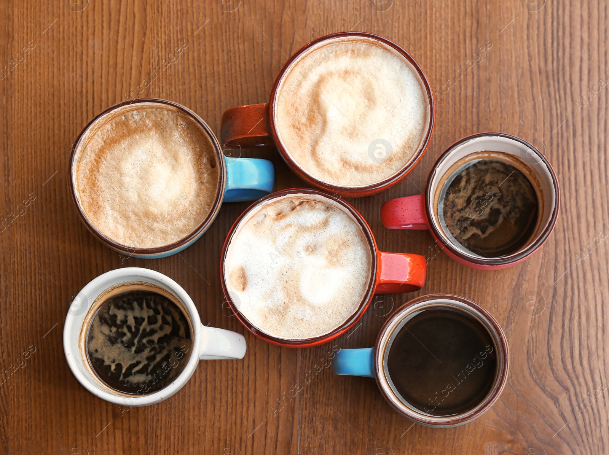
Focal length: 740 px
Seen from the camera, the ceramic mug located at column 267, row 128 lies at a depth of 19.4 in.
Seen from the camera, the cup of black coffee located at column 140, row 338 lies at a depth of 19.8 in.
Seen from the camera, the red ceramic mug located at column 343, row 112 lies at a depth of 19.7 in.
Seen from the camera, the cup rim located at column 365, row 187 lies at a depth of 18.8 in.
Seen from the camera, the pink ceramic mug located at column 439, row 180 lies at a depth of 20.2 in.
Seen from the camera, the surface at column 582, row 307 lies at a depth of 21.0 in.
